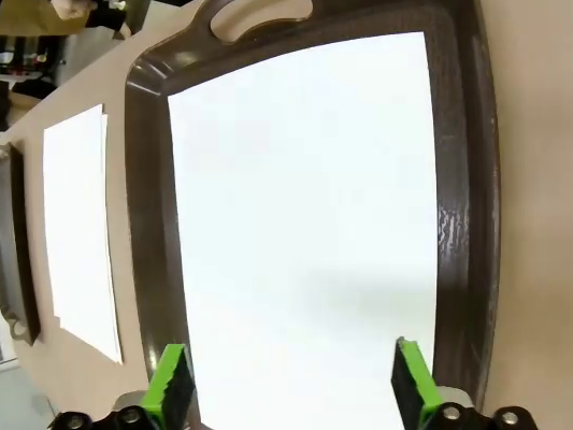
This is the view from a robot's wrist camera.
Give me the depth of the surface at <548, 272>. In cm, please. 16 cm
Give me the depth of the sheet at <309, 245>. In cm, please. 24 cm
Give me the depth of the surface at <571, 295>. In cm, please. 15 cm
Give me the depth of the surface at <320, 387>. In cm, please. 24 cm
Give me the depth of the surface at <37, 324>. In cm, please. 62 cm
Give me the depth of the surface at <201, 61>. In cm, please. 29 cm
